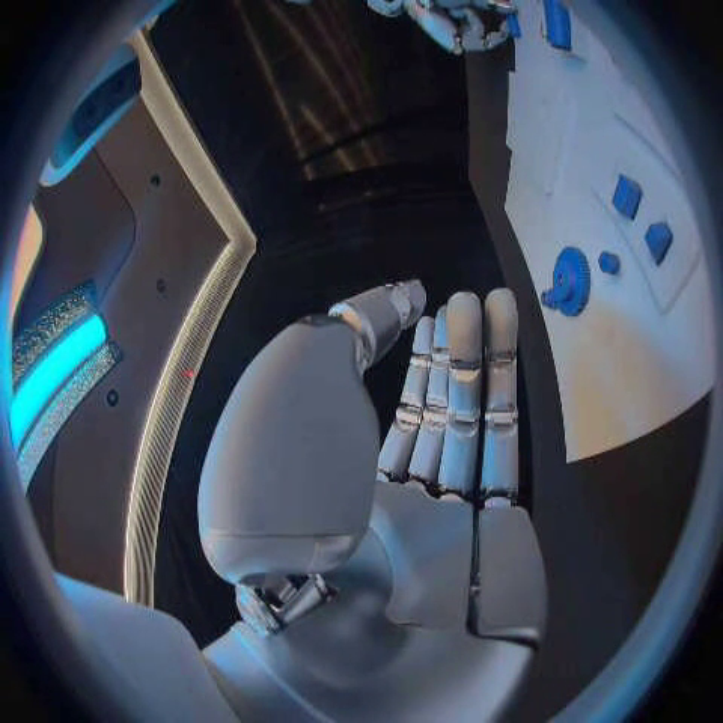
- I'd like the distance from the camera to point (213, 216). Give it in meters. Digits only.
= 1.101
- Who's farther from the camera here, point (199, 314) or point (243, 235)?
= point (243, 235)
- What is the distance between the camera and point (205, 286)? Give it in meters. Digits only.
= 1.086
